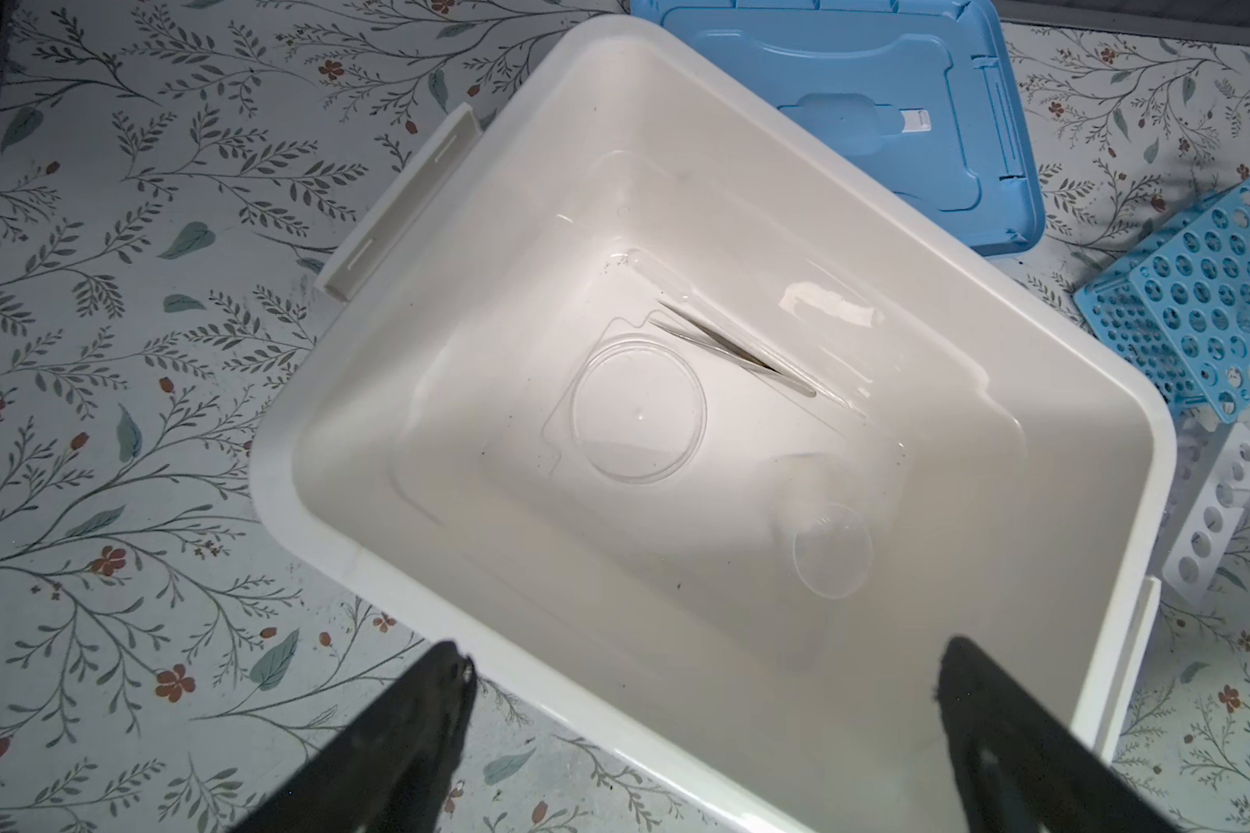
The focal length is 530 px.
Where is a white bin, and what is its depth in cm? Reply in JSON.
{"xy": [1044, 355], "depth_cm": 25.2}
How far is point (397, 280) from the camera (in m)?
0.192
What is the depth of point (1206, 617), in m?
0.426
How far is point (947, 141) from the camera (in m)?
0.456
